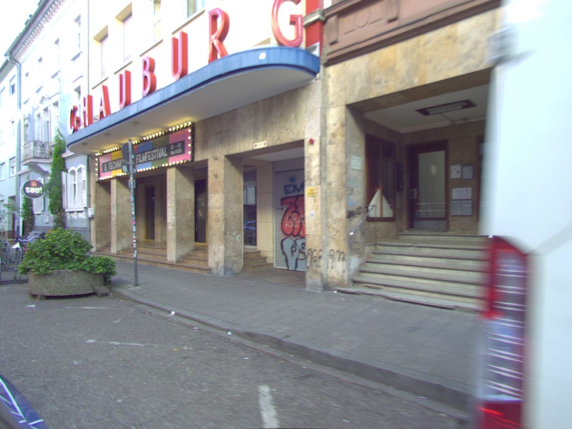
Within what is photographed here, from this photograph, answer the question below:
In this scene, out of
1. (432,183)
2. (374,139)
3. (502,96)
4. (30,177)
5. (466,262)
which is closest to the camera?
(502,96)

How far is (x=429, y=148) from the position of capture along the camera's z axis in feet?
29.1

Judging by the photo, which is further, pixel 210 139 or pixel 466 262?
pixel 210 139

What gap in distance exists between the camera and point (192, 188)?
1081 centimetres

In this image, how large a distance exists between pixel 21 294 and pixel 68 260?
1.43 metres

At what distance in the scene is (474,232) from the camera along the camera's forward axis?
7.88 meters

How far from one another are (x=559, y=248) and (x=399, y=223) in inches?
157

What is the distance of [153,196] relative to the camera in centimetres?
1665

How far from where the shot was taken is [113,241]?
1339 centimetres

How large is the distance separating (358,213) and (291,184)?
3262 millimetres

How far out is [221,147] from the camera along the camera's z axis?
889 cm

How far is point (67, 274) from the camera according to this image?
730 cm

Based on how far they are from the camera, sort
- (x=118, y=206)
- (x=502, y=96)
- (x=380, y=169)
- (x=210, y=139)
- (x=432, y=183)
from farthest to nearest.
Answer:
(x=118, y=206), (x=432, y=183), (x=210, y=139), (x=380, y=169), (x=502, y=96)

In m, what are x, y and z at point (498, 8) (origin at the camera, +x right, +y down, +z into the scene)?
(0.61, -0.57, 1.01)

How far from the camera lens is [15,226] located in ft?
84.1

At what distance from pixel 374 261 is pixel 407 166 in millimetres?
3087

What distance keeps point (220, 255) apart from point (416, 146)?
5.56 meters

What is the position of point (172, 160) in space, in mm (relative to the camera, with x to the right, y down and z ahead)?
(-3301, -1512, 10373)

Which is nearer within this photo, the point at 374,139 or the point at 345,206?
the point at 345,206

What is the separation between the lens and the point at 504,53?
1208 mm

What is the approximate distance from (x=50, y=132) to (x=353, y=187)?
18.8 metres

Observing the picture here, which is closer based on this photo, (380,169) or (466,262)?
(466,262)

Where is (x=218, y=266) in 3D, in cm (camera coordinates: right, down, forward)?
(-170, 127, 895)
